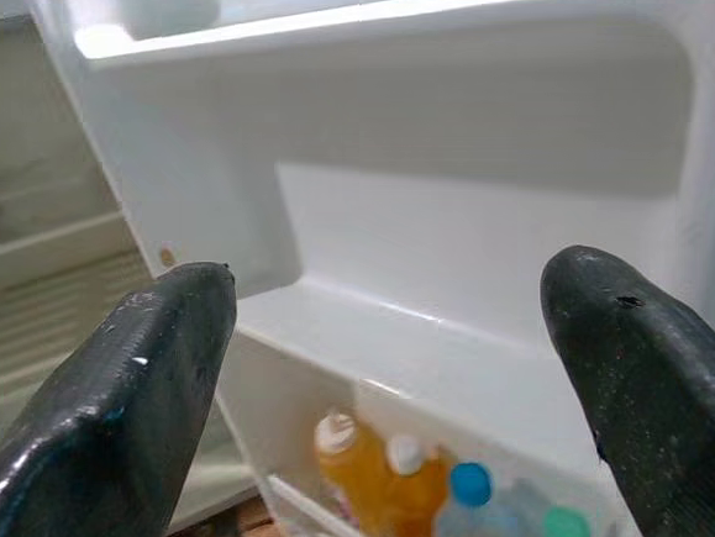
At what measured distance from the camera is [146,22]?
32.4 centimetres

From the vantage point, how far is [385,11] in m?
0.187

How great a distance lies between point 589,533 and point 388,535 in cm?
20.4

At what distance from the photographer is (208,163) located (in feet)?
1.259

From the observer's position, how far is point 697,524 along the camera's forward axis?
0.062 meters

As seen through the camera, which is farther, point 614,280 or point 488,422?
point 488,422

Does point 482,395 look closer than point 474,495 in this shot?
Yes

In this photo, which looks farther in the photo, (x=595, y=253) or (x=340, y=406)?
(x=340, y=406)

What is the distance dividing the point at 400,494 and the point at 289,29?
39.6 centimetres

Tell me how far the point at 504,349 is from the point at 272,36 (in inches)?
8.95

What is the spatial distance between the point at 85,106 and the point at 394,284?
246 millimetres

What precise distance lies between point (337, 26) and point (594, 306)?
6.66 inches

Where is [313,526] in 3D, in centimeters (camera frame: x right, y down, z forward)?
(-5.0, 29.3, 57.2)

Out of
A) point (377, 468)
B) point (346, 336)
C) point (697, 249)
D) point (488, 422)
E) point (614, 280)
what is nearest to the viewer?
point (614, 280)

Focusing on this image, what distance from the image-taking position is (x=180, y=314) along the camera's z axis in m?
0.075

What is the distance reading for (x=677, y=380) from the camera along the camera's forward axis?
0.205 feet

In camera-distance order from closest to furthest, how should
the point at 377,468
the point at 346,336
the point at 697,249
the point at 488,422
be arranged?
the point at 697,249
the point at 488,422
the point at 346,336
the point at 377,468

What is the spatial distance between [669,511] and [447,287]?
0.866 ft

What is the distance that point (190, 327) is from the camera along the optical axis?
0.254ft

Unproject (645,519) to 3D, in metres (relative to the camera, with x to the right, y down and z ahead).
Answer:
(0.042, 0.036, 0.072)

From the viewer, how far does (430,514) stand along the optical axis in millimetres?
447

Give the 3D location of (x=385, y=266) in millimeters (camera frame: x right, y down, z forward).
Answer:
(20, -2, 359)

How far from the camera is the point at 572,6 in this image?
0.477 ft
